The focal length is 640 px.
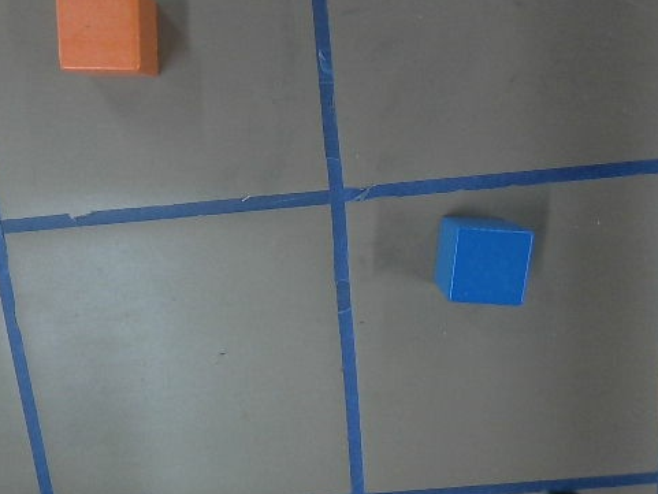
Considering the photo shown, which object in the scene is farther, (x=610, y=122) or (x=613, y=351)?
(x=613, y=351)

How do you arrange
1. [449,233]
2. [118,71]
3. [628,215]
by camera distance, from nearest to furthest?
[118,71]
[449,233]
[628,215]

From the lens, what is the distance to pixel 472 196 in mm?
450

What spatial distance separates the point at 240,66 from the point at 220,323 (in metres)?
0.18

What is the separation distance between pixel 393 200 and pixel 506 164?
0.265 feet

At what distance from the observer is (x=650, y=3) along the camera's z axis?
0.43 m

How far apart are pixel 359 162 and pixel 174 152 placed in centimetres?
12.8

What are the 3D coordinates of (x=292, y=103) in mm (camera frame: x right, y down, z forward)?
(-25, -97, 435)

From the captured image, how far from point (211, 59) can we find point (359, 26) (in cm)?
10.0

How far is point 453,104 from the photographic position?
0.44m

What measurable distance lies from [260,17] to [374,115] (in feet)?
0.32

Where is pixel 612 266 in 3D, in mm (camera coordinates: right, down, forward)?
(201, 14, 462)

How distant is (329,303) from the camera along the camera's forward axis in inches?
18.15

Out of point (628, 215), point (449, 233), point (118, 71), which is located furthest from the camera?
point (628, 215)

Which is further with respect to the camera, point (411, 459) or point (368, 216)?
point (411, 459)

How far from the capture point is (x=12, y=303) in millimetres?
455

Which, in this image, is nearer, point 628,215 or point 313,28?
point 313,28

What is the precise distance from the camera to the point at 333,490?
488 millimetres

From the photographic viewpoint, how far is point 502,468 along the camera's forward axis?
1.603 ft

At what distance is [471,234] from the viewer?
40.4 centimetres

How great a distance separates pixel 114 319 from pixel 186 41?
20.2 centimetres

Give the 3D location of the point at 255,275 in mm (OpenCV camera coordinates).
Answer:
(-53, 21, 456)

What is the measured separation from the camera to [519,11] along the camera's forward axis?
430mm
